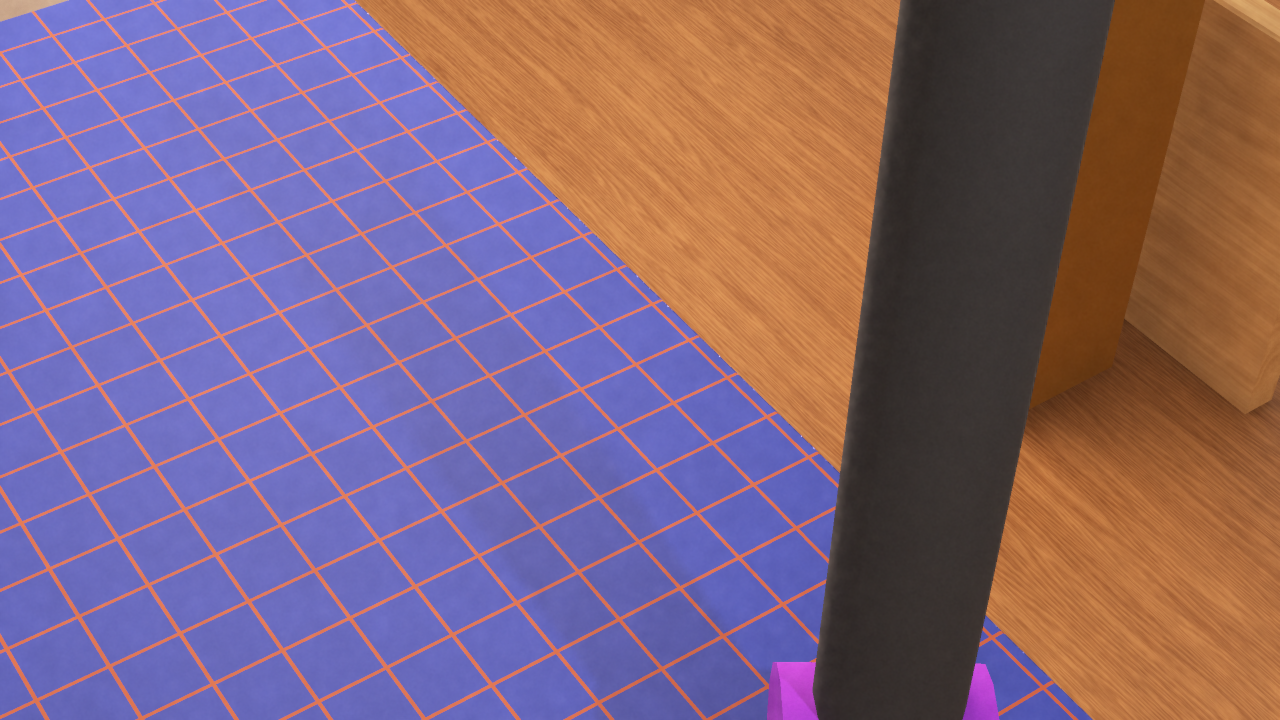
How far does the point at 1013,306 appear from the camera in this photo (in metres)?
0.678

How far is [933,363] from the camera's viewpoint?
694 millimetres

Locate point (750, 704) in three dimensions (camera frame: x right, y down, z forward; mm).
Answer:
(59, 184, 1073)

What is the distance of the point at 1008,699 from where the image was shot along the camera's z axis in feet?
3.542

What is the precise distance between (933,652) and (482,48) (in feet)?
7.909

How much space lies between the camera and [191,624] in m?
1.104

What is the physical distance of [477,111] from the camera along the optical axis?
2.985m

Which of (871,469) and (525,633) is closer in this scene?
(871,469)

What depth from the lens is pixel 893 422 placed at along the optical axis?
72.1 centimetres

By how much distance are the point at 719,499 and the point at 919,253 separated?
20.79 inches

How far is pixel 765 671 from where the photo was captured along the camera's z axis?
1090 millimetres

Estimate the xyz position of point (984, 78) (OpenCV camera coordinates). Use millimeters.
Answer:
(105, -86, 615)

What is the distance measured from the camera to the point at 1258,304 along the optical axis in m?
2.451

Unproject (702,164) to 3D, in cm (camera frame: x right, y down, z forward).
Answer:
(9.0, -28.3, 290.4)

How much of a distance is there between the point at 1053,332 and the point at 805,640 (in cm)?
143.4

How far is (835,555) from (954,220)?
0.631 ft

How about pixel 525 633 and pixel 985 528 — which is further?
pixel 525 633

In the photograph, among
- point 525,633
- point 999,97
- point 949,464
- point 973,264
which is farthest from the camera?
point 525,633

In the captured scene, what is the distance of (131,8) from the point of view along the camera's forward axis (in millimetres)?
1541

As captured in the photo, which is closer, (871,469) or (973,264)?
(973,264)

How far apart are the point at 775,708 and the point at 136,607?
40.4 centimetres

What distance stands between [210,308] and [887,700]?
2.071ft

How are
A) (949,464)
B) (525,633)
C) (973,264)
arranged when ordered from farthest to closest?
(525,633) → (949,464) → (973,264)
